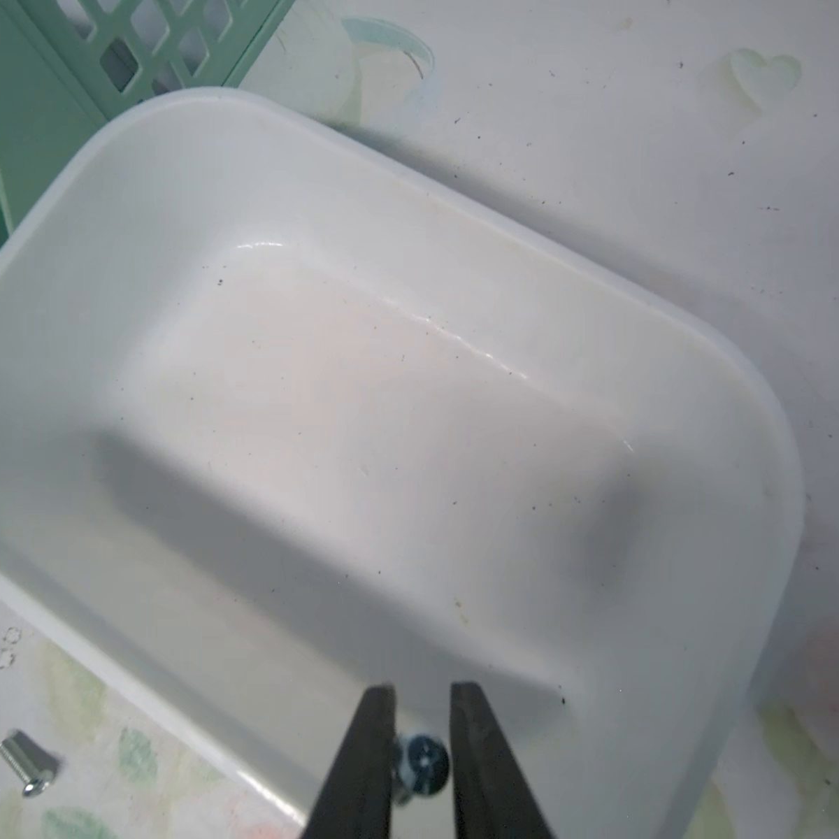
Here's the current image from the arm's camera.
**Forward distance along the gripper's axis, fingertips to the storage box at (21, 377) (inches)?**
3.7 inches

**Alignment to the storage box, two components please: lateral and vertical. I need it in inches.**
left 5.5 inches, then up 1.1 inches

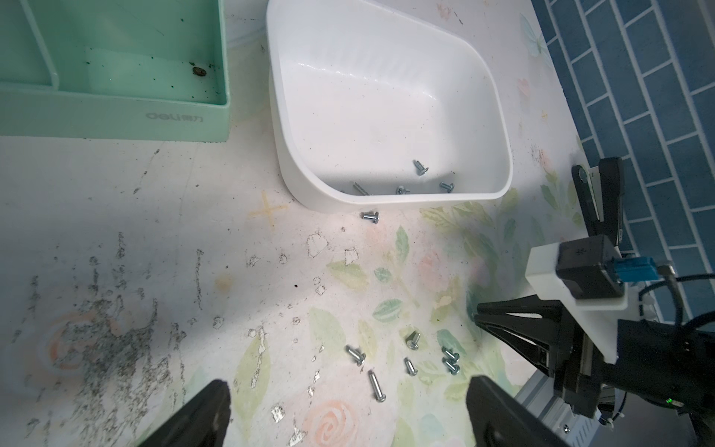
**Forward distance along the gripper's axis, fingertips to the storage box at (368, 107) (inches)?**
9.5 inches

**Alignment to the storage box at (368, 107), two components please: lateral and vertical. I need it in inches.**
right 0.7 inches, then up 3.2 inches

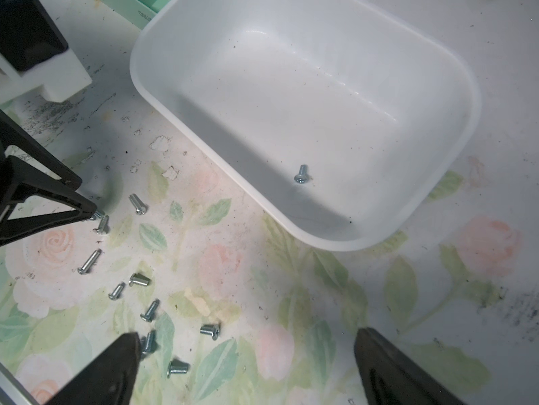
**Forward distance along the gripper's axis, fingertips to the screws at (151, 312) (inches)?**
3.2 inches

